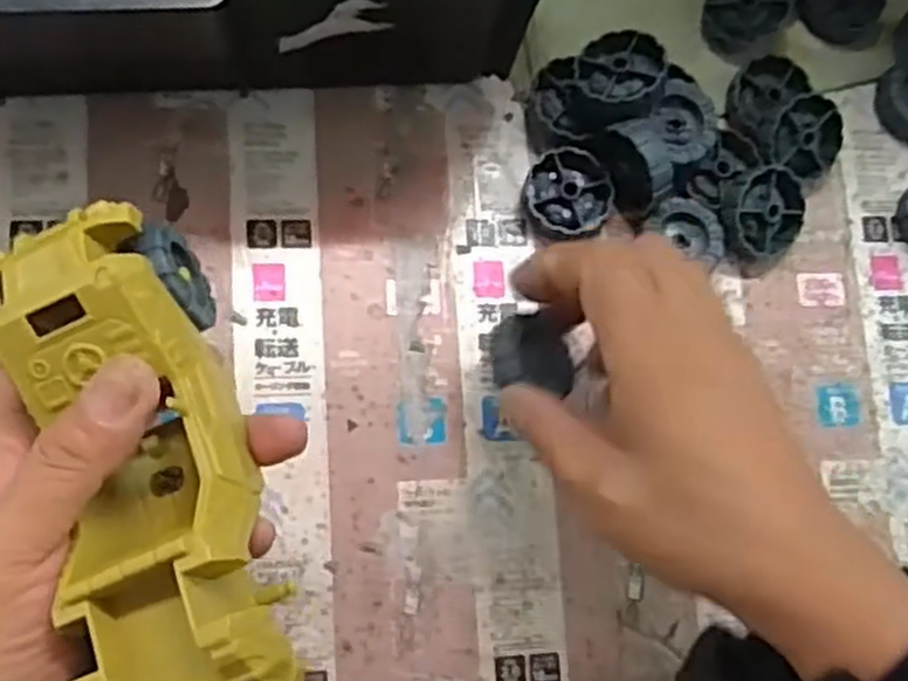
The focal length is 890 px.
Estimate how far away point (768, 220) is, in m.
0.397
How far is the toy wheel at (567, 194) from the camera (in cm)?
39.9
